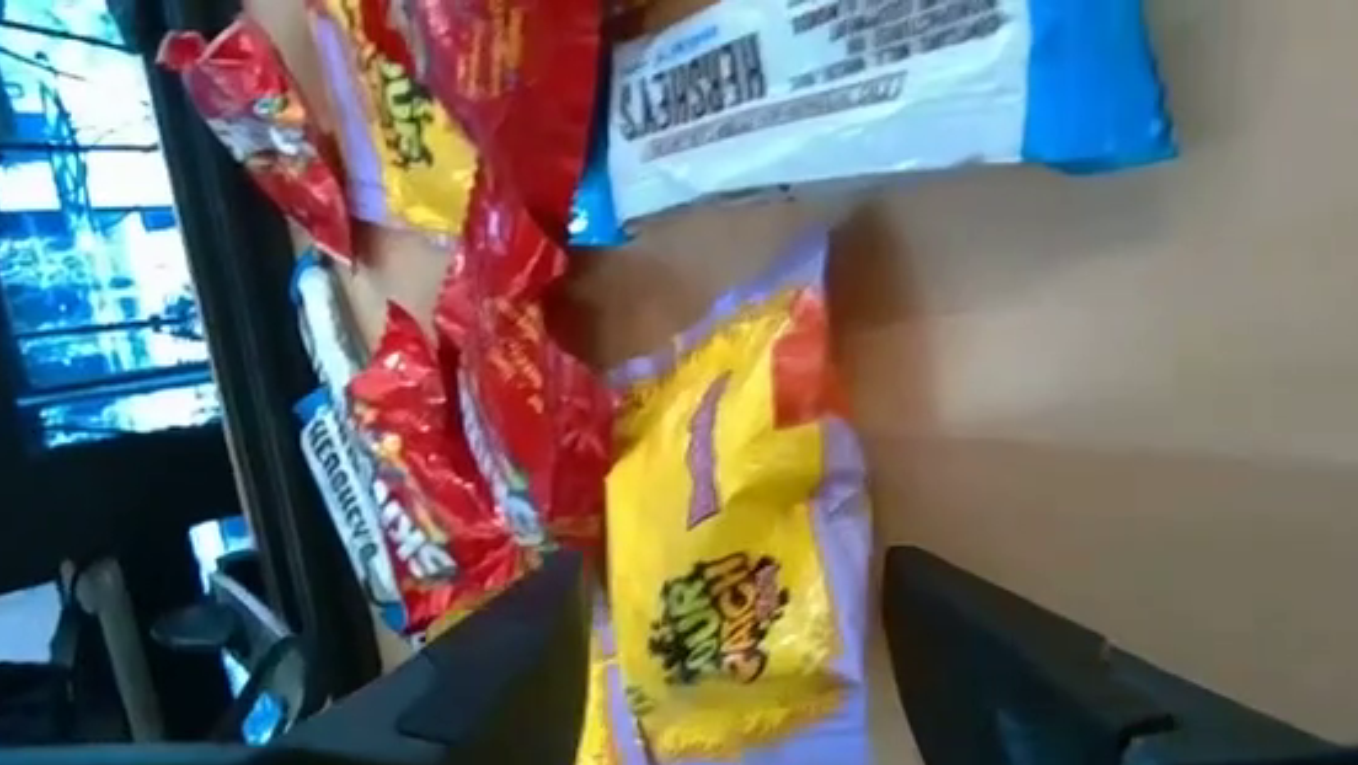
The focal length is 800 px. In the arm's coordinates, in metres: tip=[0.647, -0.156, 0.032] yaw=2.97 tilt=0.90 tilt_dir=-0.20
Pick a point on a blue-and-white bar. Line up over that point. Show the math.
Blue-and-white bar: pixel (862, 89)
Going straight down, the gripper lands at: (779, 569)
Offset right in the picture ≈ -0.001 m
Offset up in the picture ≈ 0.063 m
Picture right, in the arm's axes = (cos(yaw), sin(yaw)) = (cos(2.97), sin(2.97)) = (-0.985, 0.171)
Picture up, in the arm's axes = (-sin(yaw), cos(yaw)) = (-0.171, -0.985)
Move = offset right * picture right + offset up * picture up = -0.001 * (-0.985, 0.171) + 0.063 * (-0.171, -0.985) = (-0.010, -0.062) m
Target = tip + move = (0.647, -0.156) + (-0.010, -0.062) = (0.637, -0.218) m
Length of the move = sqrt((-0.010)^2 + (-0.062)^2) = 0.063 m
Lined up before the move (within 0.02 m)? 0.063 >= 0.02, so no
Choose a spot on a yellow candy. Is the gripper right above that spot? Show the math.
Yellow candy: pixel (722, 579)
Going straight down, the gripper lands at: (779, 569)
Offset right in the picture ≈ -0.008 m
Offset up in the picture ≈ -0.003 m
Picture right, in the arm's axes = (cos(yaw), sin(yaw)) = (cos(2.97), sin(2.97)) = (-0.985, 0.171)
Picture up, in the arm's axes = (-sin(yaw), cos(yaw)) = (-0.171, -0.985)
Move = offset right * picture right + offset up * picture up = -0.008 * (-0.985, 0.171) + (-0.003) * (-0.171, -0.985) = (0.008, 0.002) m
Target = tip + move = (0.647, -0.156) + (0.008, 0.002) = (0.655, -0.154) m
Length of the move = sqrt(0.008^2 + 0.002^2) = 0.008 m
Lined up (within 0.02 m)? 0.008 < 0.02, so yes
